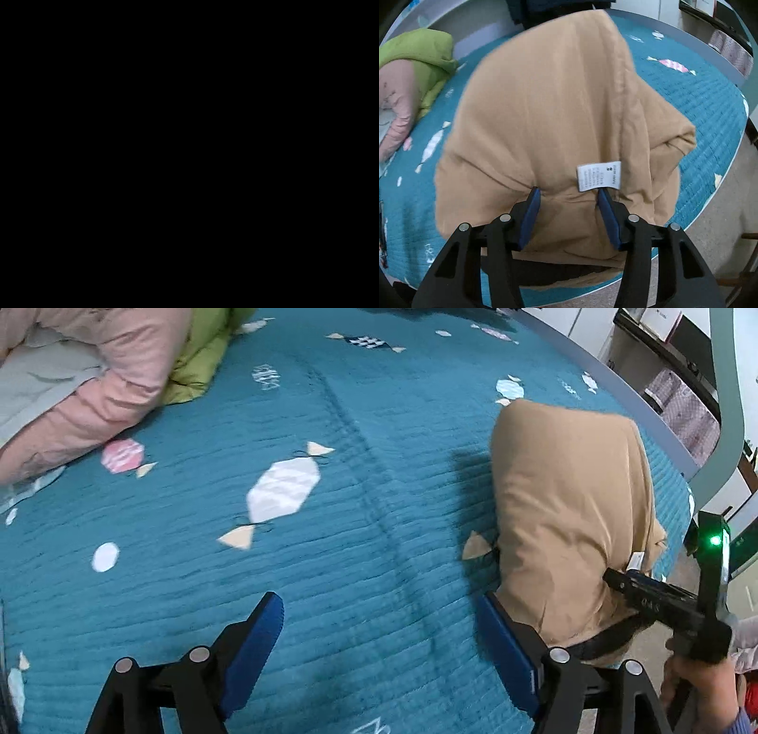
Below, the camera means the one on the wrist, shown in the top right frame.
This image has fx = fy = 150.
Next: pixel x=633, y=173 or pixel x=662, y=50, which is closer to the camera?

pixel x=633, y=173

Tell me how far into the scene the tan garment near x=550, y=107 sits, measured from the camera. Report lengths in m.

0.110

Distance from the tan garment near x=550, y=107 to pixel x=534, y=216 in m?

0.082

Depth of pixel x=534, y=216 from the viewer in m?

0.090

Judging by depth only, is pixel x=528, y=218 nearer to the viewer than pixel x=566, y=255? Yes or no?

yes

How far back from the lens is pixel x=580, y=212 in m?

0.104

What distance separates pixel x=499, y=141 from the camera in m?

0.115

